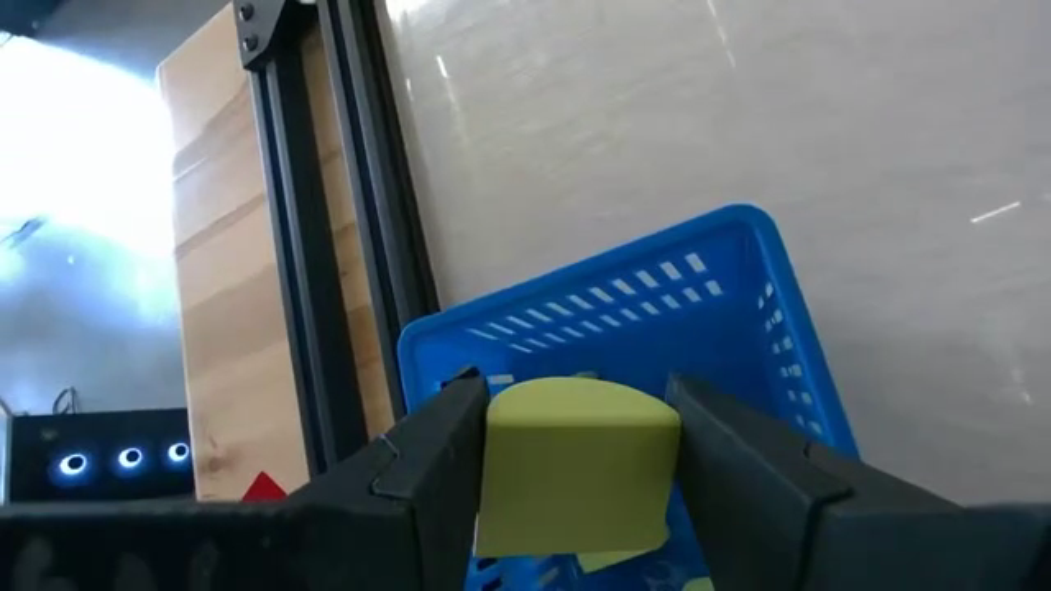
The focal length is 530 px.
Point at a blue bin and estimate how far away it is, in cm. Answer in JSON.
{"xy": [723, 311], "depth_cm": 17.2}
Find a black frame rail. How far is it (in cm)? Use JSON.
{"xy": [306, 214], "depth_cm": 25.2}
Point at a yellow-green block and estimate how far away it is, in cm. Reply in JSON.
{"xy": [578, 476], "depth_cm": 9.1}
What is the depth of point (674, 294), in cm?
16.2
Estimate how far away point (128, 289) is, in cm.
159.9
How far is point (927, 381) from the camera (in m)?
0.153
